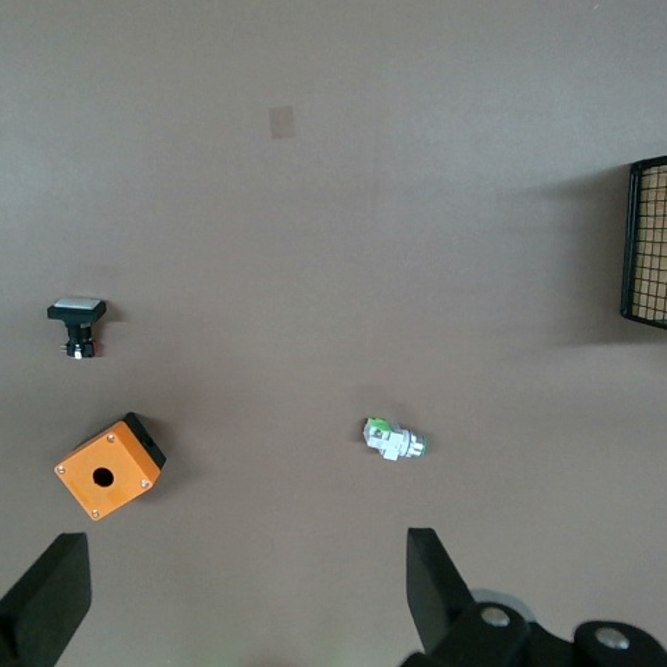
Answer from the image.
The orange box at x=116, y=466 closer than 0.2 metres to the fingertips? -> No.
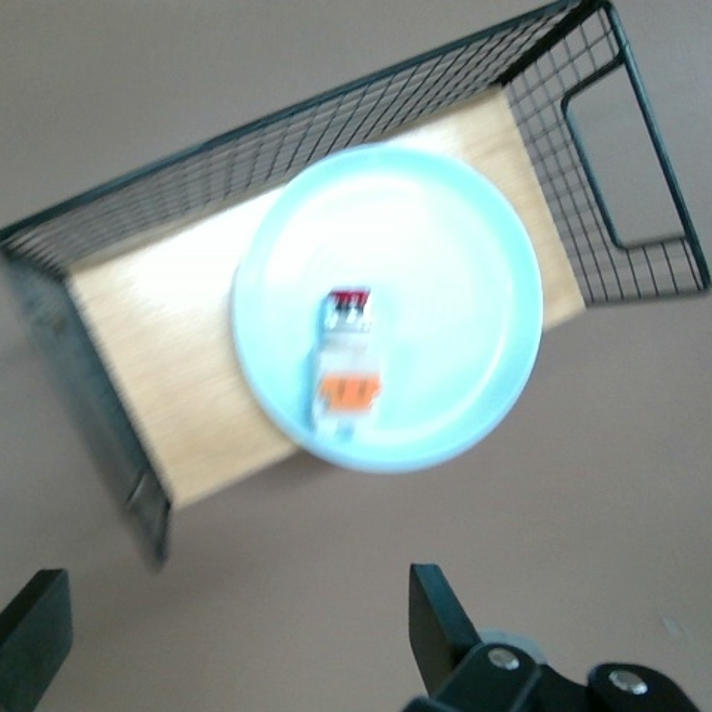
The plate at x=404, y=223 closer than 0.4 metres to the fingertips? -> Yes.
